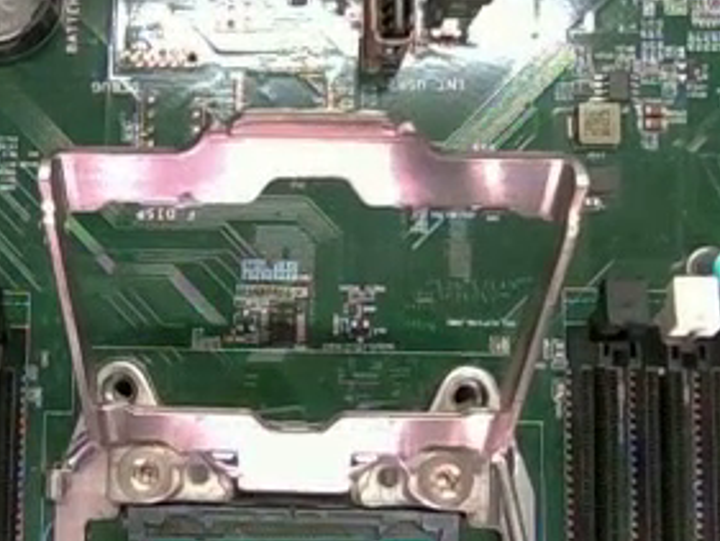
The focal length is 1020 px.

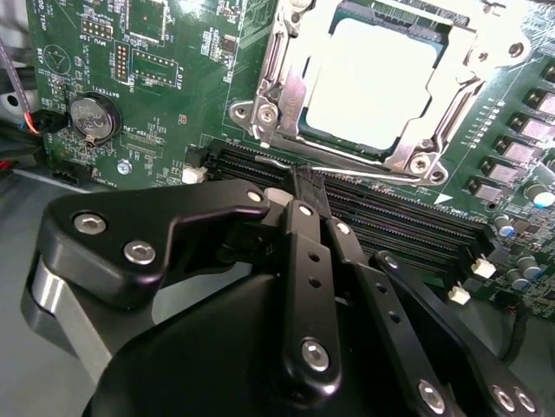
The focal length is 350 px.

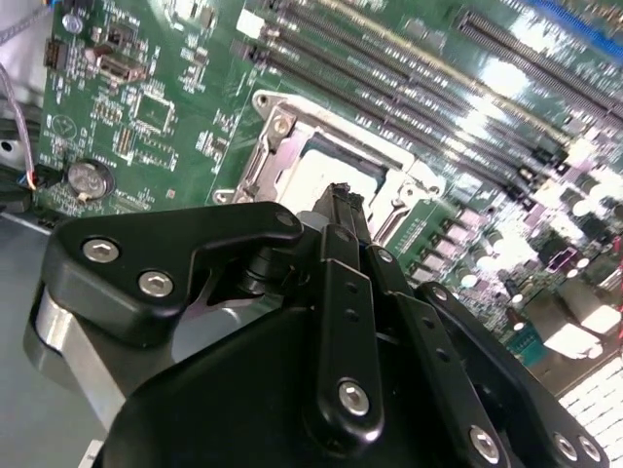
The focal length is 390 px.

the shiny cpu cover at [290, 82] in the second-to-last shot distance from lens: 136 mm
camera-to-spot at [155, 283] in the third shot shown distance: 74 mm
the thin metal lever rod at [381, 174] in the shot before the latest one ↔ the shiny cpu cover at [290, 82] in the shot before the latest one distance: 58 mm
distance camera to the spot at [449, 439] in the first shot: 162 mm
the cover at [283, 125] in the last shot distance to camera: 178 mm
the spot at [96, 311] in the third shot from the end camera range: 162 mm
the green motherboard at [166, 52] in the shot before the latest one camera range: 143 mm
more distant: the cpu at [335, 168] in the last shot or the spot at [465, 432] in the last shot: the cpu at [335, 168] in the last shot
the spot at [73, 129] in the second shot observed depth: 170 mm
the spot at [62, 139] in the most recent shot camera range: 195 mm
